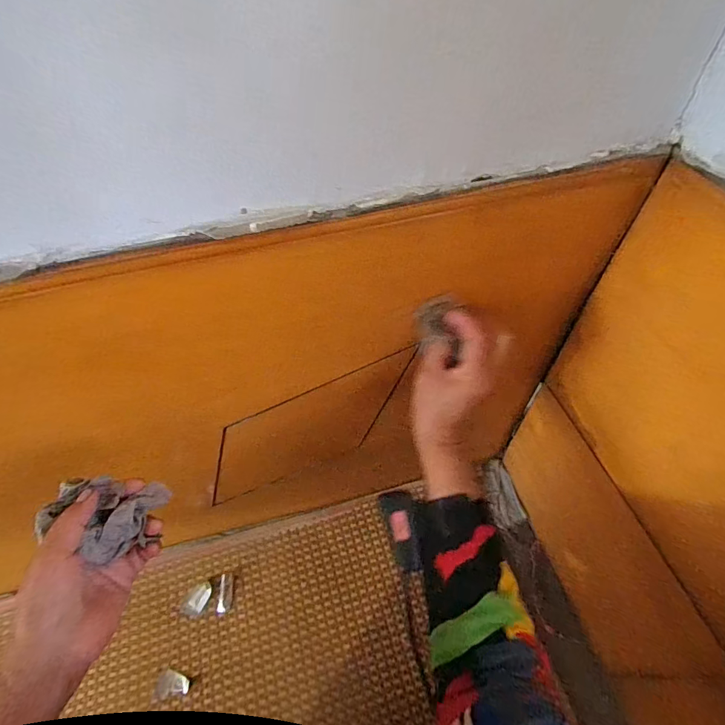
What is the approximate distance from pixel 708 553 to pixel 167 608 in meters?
0.71

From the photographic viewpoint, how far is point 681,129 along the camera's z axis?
1.044ft

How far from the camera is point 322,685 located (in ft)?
2.01

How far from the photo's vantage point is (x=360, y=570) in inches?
27.22

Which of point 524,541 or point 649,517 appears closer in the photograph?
point 649,517

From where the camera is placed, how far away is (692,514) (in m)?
0.40

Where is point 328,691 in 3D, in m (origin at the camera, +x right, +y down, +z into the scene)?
(-0.047, 0.464, 0.608)

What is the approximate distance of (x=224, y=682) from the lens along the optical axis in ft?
2.02

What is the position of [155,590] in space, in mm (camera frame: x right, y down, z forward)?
(-328, 362, 685)

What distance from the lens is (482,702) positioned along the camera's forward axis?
314 mm

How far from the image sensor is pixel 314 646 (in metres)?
0.64

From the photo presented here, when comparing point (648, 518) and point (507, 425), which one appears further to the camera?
point (507, 425)

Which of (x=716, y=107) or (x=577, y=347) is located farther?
(x=577, y=347)

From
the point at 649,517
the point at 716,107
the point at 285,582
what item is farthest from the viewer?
the point at 285,582

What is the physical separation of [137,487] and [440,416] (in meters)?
0.27

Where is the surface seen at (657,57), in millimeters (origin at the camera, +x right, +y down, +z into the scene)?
(211, -218, 308)

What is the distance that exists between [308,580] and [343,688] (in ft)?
0.49

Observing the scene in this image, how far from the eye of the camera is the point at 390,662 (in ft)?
2.04

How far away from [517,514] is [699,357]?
445 millimetres

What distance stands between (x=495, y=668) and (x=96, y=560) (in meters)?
0.32

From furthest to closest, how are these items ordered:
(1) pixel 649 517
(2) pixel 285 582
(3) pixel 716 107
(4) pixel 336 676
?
1. (2) pixel 285 582
2. (4) pixel 336 676
3. (1) pixel 649 517
4. (3) pixel 716 107

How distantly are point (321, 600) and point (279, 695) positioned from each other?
0.13 m

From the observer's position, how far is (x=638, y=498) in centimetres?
45.5
